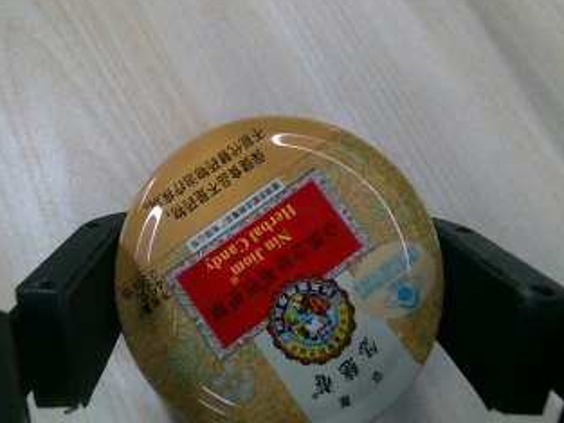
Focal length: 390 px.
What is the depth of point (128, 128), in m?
0.111
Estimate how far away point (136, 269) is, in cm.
7.2
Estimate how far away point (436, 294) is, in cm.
7.1
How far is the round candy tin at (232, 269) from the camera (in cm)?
7.1
